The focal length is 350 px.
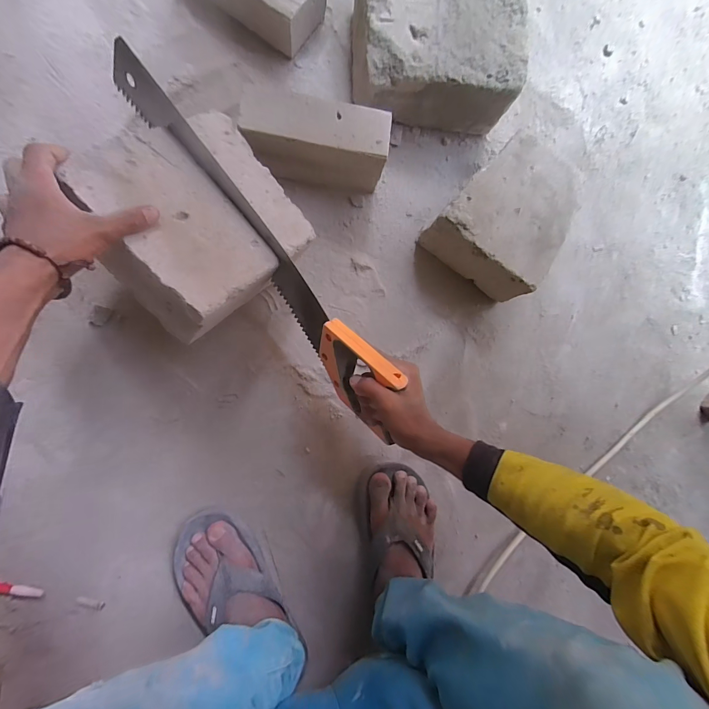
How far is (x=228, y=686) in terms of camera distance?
26.6 cm

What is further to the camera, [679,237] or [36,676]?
[679,237]

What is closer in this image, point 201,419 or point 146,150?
point 146,150

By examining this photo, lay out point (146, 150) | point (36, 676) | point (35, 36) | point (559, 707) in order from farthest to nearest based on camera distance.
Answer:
point (35, 36), point (36, 676), point (146, 150), point (559, 707)

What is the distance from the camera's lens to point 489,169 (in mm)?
486

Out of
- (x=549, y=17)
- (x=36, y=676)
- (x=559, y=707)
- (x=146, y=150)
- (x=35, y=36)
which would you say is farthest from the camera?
(x=549, y=17)

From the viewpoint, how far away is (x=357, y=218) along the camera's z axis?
0.555 metres

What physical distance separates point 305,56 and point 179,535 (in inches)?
29.12

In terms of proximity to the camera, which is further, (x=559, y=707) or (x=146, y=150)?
(x=146, y=150)

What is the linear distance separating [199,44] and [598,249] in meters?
0.724

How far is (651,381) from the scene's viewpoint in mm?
618

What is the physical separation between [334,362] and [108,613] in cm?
45.7

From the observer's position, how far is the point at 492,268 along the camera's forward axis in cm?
50.3

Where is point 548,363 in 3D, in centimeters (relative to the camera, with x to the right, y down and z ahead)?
(32.8, 1.5, 59.7)

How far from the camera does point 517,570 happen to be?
22.77 inches

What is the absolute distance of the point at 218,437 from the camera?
0.516m

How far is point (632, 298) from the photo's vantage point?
2.019ft

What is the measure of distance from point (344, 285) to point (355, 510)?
34.3 centimetres

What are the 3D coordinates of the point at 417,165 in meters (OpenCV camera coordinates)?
(0.103, -0.307, 0.573)

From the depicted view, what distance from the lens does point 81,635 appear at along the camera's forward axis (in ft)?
1.520

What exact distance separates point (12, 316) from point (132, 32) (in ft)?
1.763

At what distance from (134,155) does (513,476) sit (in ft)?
1.660

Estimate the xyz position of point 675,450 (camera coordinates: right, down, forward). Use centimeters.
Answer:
(56.9, 17.1, 62.5)
